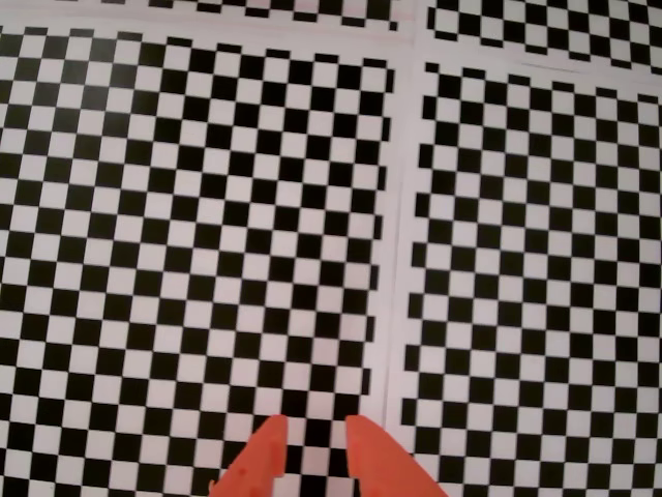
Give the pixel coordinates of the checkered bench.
(186, 207)
